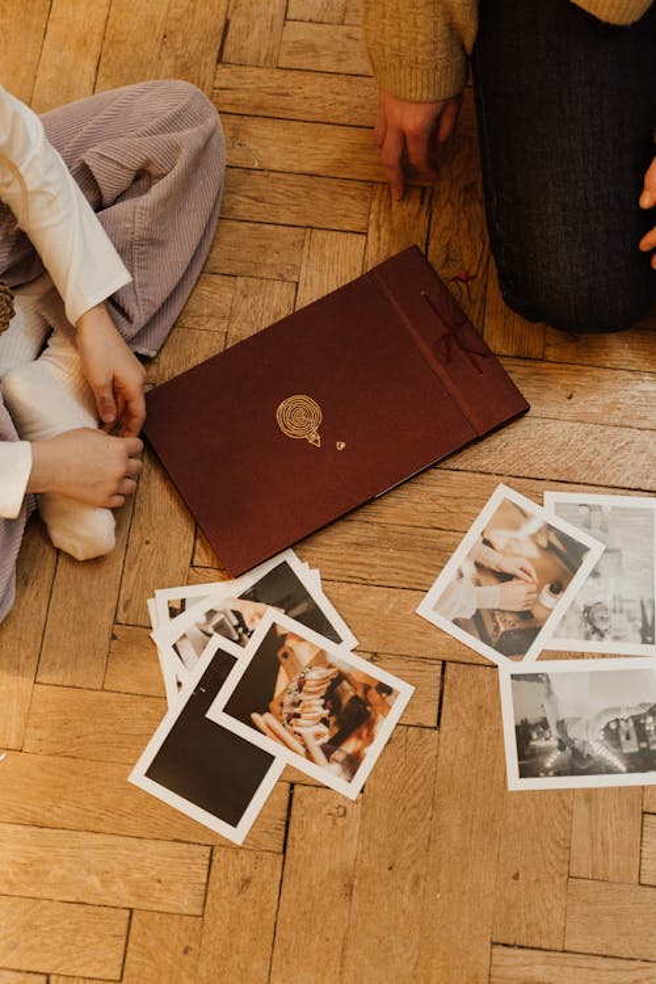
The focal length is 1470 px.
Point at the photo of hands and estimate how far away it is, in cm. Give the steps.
Pixel: (511, 579)
Edge pixels: (459, 638), (560, 520)
Span in pixels = sqrt((560 - 459)^2 + (638 - 520)^2) = 155 px
True span: about 15.4 cm
Depth = focal length * true span / span in pixels = 1470 * 15.4 / 155 = 146.1 cm
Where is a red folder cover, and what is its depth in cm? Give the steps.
Pixel: (328, 410)
Edge pixels: (179, 488), (475, 331)
Span in pixels = sqrt((475 - 179)^2 + (488 - 331)^2) = 335 px
True span: about 33.9 cm
Depth = focal length * true span / span in pixels = 1470 * 33.9 / 335 = 148.8 cm
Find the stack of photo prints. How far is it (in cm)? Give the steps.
Pixel: (261, 694)
Edge pixels: (188, 815), (319, 576)
Span in pixels = sqrt((319 - 188)^2 + (815 - 576)^2) = 273 px
True span: about 26.6 cm
Depth = focal length * true span / span in pixels = 1470 * 26.6 / 273 = 143.2 cm
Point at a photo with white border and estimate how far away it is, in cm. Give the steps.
Pixel: (207, 757)
Edge pixels: (207, 647), (228, 839)
Span in pixels = sqrt((228 - 207)^2 + (839 - 647)^2) = 193 px
True span: about 18.6 cm
Depth = focal length * true span / span in pixels = 1470 * 18.6 / 193 = 141.7 cm
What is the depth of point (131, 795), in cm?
142.3
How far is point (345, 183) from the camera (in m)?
1.57
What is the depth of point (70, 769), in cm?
143.3
